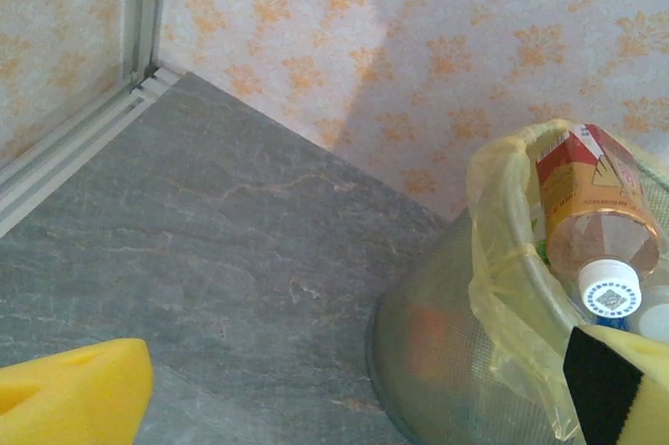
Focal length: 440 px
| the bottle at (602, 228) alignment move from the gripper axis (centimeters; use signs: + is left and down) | -15.0, 6.6 |
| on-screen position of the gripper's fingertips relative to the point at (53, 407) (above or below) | above |
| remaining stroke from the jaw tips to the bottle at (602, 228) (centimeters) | 16.2 |
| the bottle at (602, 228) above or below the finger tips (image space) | above |
